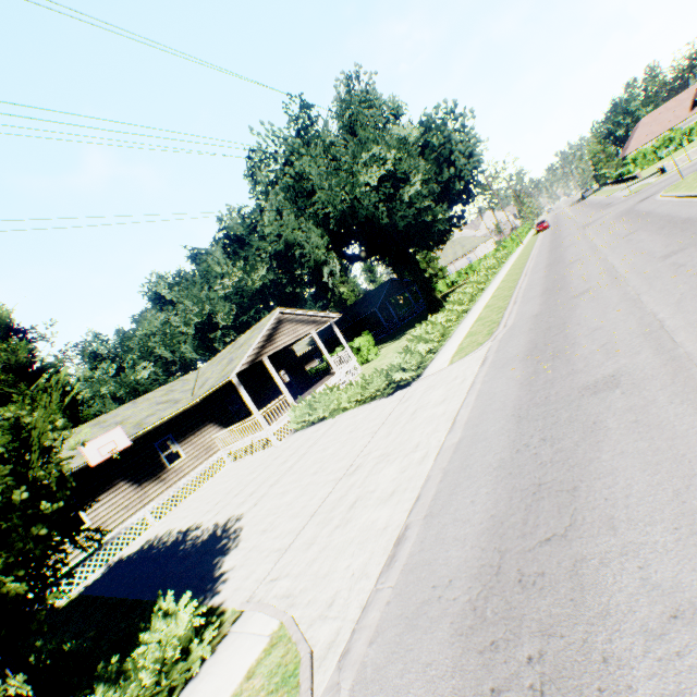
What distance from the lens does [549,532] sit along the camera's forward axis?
446 cm

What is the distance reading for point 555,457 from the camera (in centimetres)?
566

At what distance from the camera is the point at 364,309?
4372 centimetres

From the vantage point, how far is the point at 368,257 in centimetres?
3450

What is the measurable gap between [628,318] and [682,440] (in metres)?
5.47

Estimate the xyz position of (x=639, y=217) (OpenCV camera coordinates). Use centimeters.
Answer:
(1742, -785, 2084)

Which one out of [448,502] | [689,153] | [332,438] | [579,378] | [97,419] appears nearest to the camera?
[448,502]

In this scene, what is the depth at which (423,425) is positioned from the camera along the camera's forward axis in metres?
9.89

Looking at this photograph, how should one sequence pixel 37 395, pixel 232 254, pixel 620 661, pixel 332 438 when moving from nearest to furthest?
pixel 620 661 < pixel 332 438 < pixel 37 395 < pixel 232 254

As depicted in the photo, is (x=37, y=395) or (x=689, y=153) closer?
(x=37, y=395)

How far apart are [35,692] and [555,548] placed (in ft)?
22.9

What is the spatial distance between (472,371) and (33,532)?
36.9ft

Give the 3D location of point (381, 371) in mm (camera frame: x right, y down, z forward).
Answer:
(1556, 1097, 16328)

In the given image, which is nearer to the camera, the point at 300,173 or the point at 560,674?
the point at 560,674

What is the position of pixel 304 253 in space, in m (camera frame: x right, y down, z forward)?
(-3.51, -7.58, 27.72)

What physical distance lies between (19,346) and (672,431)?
35689 millimetres

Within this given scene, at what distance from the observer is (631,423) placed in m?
5.44

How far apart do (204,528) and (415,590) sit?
10.6 metres

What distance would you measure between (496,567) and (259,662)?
3.69 meters

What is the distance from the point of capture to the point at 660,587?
3.25 meters

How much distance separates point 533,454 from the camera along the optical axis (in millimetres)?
6062

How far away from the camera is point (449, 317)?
2180 centimetres

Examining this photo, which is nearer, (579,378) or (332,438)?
(579,378)
